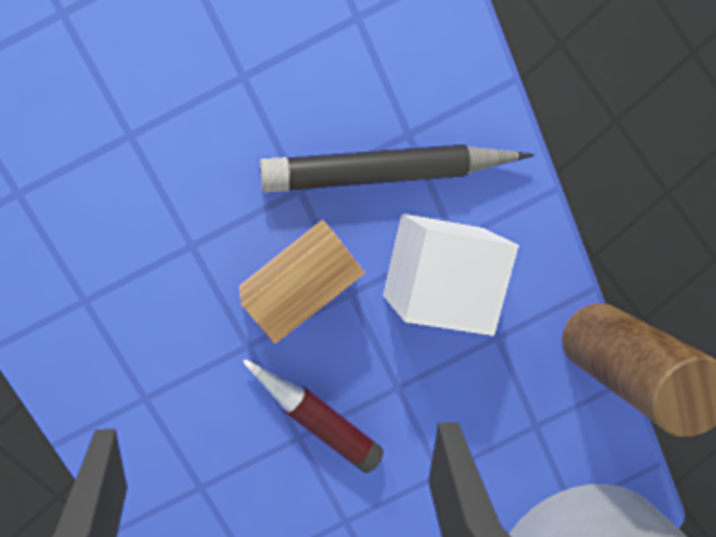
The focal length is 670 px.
Is distance camera to the marker seen at (322, 421) smaller than 150 mm?
[A] No [B] Yes
A

Tell me how far into the scene the block seen at (298, 282) sits, measured from the camera.
[A] 545 mm [B] 156 mm [C] 292 mm
C

Tell which is farther away: pixel (636, 441) or pixel (473, 72).
[A] pixel (473, 72) [B] pixel (636, 441)
B

What's the z-distance of the cylinder seen at (649, 369) from the camera?
[A] 1405 mm [B] 294 mm [C] 134 mm [D] 642 mm
B

distance camera pixel (444, 31)
[A] 191 mm [B] 117 mm [C] 312 mm
C

Is the gap between the camera and pixel (640, 231) smaller than 100 mm?
[A] No [B] Yes
A

